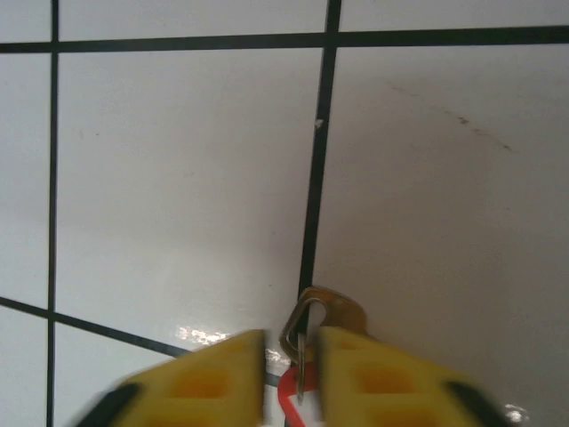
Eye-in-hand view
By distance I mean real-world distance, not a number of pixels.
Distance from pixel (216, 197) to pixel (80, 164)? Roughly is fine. 0.06 m.
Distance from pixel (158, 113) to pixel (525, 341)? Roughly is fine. 0.12 m.
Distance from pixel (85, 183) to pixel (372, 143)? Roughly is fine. 0.10 m.
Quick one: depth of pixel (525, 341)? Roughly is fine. 0.09 m.
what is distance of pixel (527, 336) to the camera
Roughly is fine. 0.09 m.
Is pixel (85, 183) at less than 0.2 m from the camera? Yes.
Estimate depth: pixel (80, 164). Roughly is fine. 0.12 m.
